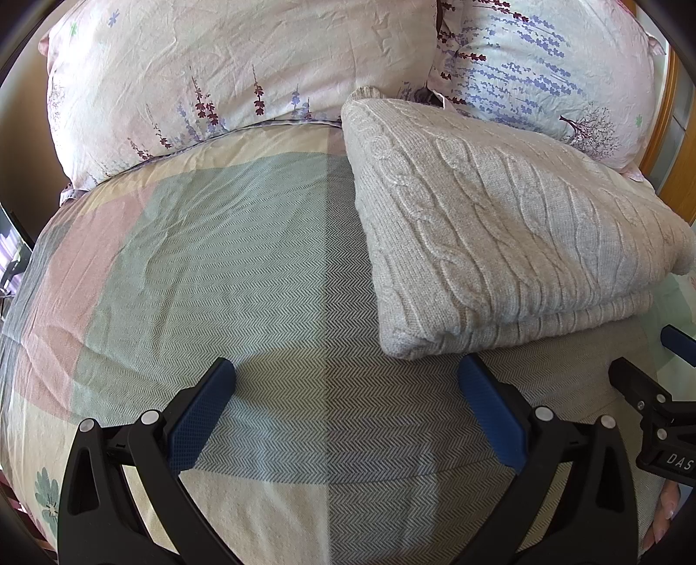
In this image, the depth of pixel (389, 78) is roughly 24.1 cm.
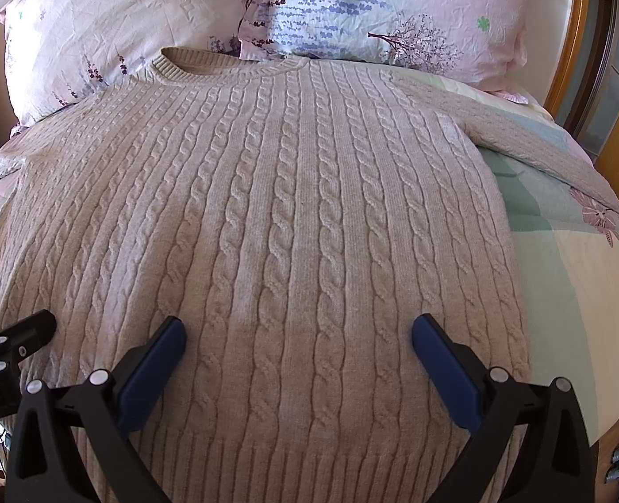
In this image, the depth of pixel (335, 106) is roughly 22.7 cm.
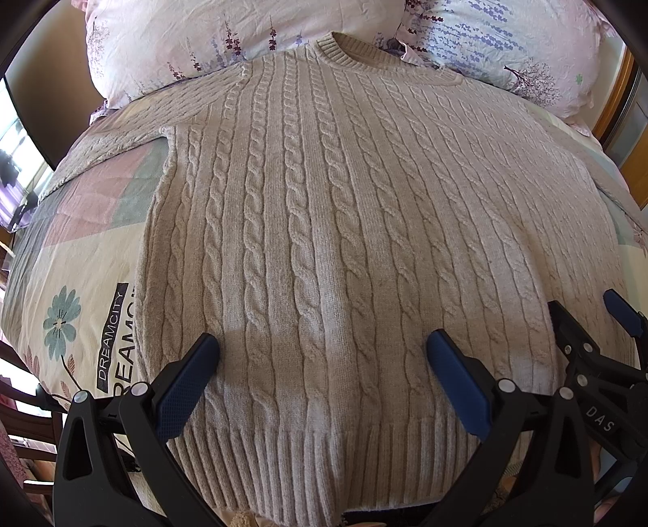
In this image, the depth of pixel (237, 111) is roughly 19.5 cm.
